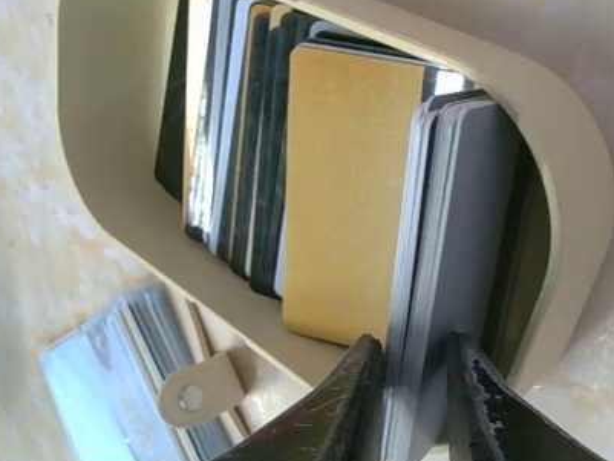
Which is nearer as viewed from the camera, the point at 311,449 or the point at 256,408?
the point at 311,449

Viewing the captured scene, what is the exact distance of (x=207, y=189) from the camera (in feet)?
0.739

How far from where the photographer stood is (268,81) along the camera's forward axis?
19.8 centimetres

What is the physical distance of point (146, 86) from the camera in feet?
0.876

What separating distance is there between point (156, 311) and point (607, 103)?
0.702ft

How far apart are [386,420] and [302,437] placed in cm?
6.1

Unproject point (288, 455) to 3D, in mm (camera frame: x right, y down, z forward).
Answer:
(-2, 27, 81)

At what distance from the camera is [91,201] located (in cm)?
25.2

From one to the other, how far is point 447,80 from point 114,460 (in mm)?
299

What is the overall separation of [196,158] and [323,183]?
67mm

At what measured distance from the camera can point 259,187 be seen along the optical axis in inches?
8.20

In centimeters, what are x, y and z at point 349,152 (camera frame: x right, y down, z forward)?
(1.1, -1.9, 16.5)

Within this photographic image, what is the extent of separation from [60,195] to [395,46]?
0.859 feet

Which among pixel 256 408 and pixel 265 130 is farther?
pixel 256 408

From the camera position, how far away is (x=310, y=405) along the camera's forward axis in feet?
0.329

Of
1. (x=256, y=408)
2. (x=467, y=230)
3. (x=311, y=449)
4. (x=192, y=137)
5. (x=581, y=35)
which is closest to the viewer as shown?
(x=311, y=449)

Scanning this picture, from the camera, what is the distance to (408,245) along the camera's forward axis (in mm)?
131

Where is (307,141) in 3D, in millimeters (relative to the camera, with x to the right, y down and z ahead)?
(1, -22, 171)

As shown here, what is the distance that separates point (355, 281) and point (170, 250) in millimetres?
85

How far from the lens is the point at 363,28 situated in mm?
147

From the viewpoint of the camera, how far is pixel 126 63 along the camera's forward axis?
0.258 meters

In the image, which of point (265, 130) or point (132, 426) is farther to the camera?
point (132, 426)

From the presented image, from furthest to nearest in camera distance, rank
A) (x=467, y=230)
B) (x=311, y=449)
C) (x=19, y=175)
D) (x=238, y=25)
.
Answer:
(x=19, y=175) > (x=238, y=25) > (x=467, y=230) > (x=311, y=449)
